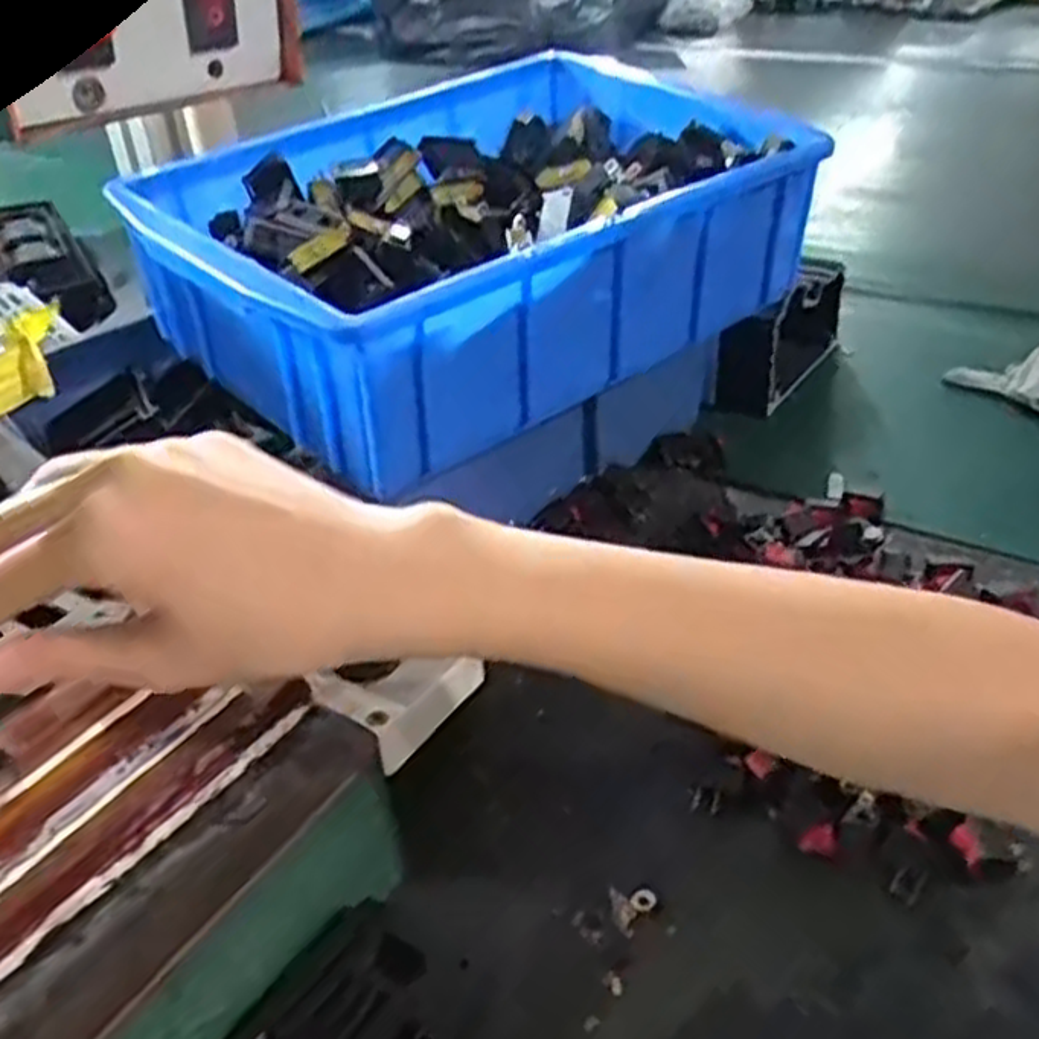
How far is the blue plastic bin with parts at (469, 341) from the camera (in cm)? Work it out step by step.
Edge pixels: (163, 337), (833, 142)
Real size: about 33.8 cm
Size in the image = sqrt((833 - 163)^2 + (337 - 142)^2) = 698 px
Focal length: about 1050 px
Distance = focal length * real size / size in the image = 1050 * 33.8 / 698 = 50.8 cm
